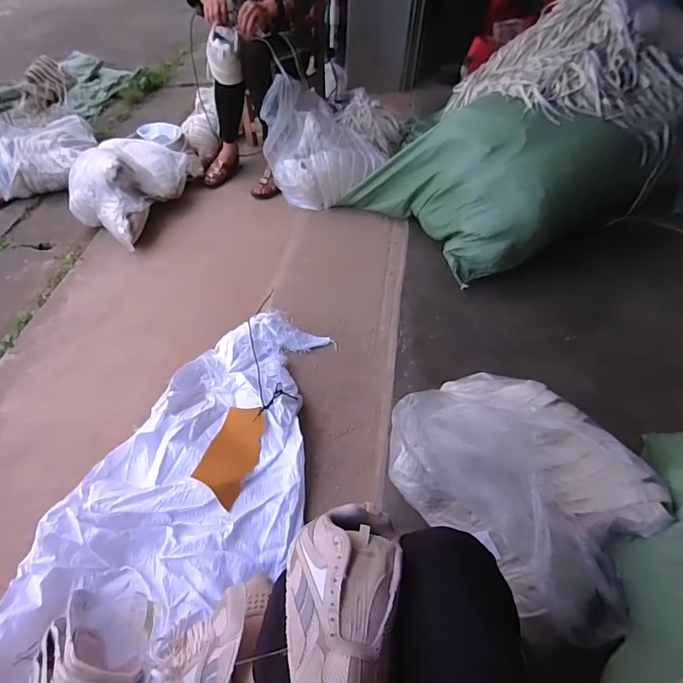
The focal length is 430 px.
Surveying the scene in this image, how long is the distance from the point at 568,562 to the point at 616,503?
0.443ft

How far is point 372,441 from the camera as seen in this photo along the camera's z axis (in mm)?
1043

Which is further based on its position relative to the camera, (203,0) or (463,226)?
(203,0)

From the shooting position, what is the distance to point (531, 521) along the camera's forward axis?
28.20 inches

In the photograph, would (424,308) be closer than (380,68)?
Yes

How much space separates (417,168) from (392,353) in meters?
0.607

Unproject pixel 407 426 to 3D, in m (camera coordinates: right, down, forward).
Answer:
(0.120, 0.165, 0.815)

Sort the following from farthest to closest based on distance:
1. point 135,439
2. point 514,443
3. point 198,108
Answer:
1. point 198,108
2. point 135,439
3. point 514,443

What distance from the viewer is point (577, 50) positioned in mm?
1329

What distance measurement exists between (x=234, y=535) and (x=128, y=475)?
322mm

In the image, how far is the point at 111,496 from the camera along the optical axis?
33.99 inches

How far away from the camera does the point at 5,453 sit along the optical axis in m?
1.004

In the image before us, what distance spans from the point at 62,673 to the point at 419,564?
23.31 inches

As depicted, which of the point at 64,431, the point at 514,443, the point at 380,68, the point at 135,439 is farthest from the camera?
the point at 380,68

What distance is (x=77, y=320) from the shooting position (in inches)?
53.85

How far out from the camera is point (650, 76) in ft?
4.693

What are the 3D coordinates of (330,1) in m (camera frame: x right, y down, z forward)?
(-0.071, -1.618, 2.208)

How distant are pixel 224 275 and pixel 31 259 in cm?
83.2

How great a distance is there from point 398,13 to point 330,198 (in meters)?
1.217

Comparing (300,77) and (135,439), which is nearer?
(135,439)

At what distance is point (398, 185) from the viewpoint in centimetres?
149.6

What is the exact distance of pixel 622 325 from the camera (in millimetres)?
1407

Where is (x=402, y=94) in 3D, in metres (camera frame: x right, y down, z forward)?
(0.301, -1.293, 2.443)
